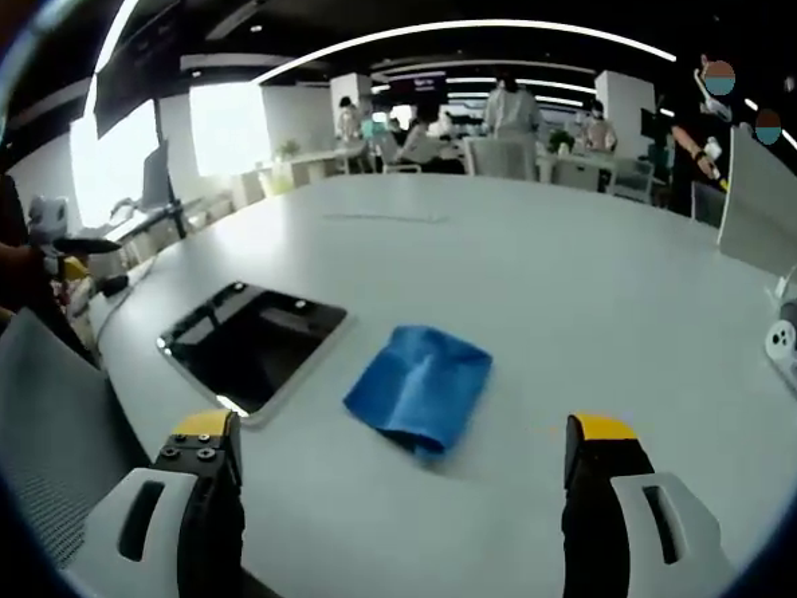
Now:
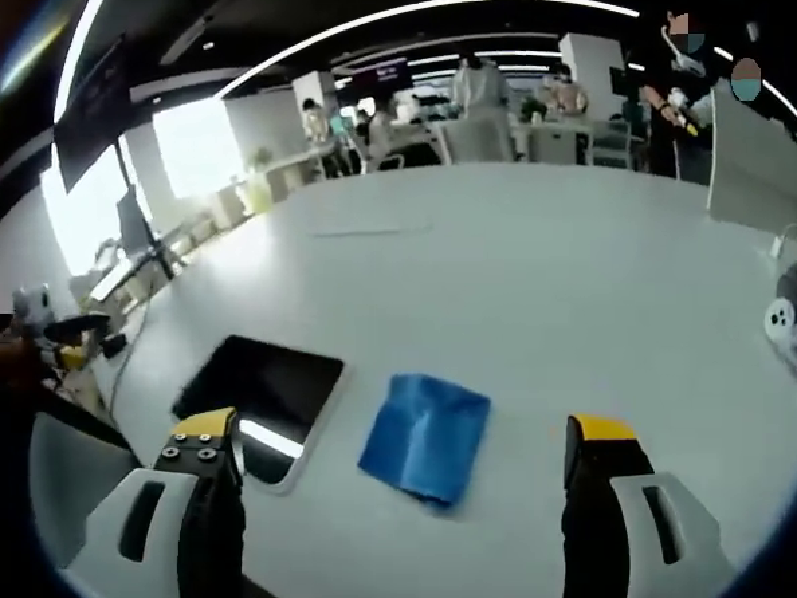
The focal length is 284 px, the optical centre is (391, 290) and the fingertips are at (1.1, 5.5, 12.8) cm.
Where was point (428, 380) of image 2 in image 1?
[433, 332]
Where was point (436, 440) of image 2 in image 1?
[433, 386]
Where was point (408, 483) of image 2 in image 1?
[397, 424]
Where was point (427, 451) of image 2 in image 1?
[422, 396]
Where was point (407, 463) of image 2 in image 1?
[398, 407]
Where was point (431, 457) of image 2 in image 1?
[425, 403]
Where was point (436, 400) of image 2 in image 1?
[438, 348]
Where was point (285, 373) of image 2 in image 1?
[282, 317]
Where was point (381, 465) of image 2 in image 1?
[369, 406]
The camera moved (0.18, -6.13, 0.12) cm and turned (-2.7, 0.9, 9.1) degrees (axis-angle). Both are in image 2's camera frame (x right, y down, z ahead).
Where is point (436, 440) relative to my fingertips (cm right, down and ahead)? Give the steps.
In image 1: (433, 386)
Lens distortion: too large to triangulate
Estimated depth ≈ 19.3 cm
Right of the camera ≈ 3.4 cm
Down from the camera ≈ 11.5 cm
Offset = (right, down, depth) - fingertips = (3.4, 11.5, 19.3) - (1.1, 5.5, 12.8) = (2.3, 6.0, 6.5) cm
Would closing now pinch that exact spot? no
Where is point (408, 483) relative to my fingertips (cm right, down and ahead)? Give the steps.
In image 1: (397, 424)
Lens distortion: too large to triangulate
Estimated depth ≈ 16.6 cm
Right of the camera ≈ 1.2 cm
Down from the camera ≈ 13.6 cm
Offset = (right, down, depth) - fingertips = (1.2, 13.6, 16.6) - (1.1, 5.5, 12.8) = (0.1, 8.1, 3.8) cm
Would closing now pinch that exact spot? no
